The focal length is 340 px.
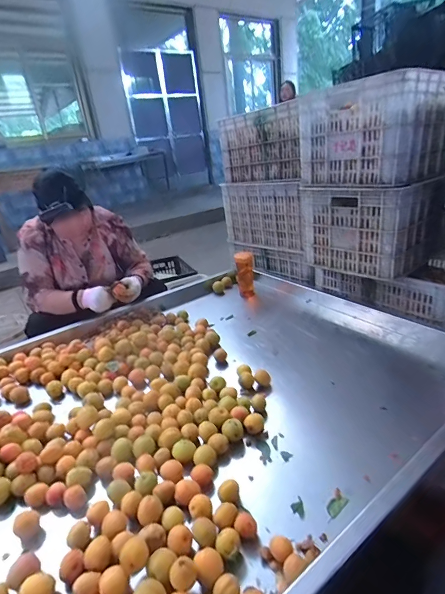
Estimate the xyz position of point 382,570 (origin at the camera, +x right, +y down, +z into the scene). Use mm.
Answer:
(369, 629, 788)

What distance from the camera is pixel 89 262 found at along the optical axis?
54.23 inches

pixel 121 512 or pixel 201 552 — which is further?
pixel 121 512

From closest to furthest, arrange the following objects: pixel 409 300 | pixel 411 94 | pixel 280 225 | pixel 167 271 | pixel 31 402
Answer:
pixel 411 94, pixel 31 402, pixel 409 300, pixel 280 225, pixel 167 271

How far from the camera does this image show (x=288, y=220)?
135.2cm

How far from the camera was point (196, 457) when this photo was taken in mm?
664

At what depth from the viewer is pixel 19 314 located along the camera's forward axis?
5.158 feet

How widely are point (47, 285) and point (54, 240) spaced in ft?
0.576

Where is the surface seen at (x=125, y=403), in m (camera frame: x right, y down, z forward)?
(-0.235, 0.258, 0.831)

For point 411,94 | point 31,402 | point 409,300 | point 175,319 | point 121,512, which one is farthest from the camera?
point 175,319

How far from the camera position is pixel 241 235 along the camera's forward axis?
1590mm

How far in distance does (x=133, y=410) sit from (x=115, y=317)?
0.530 meters

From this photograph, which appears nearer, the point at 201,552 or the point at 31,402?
the point at 201,552

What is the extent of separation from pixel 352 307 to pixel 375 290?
0.113m

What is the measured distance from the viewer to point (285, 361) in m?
0.967

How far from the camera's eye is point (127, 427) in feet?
2.480

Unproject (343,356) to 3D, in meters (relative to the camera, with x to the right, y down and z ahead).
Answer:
(0.331, 0.162, 0.937)

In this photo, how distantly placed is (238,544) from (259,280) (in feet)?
3.446

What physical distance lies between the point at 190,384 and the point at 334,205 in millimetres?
683

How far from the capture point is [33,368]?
3.280 feet

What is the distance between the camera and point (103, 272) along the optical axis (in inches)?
55.21

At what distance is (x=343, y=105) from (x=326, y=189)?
0.225 meters
